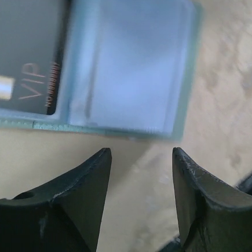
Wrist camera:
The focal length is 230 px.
<question>How far to the side of the end effector does the dark card marked VIP at x=17, y=49 lie? (Unit: mm) Roughly is fine.</question>
<answer>65 mm left</answer>
<question>Along the approach direction, how far is the dark card marked VIP at x=17, y=49 past the fingertips? (Unit: mm) Roughly is fine.</question>
<answer>26 mm</answer>
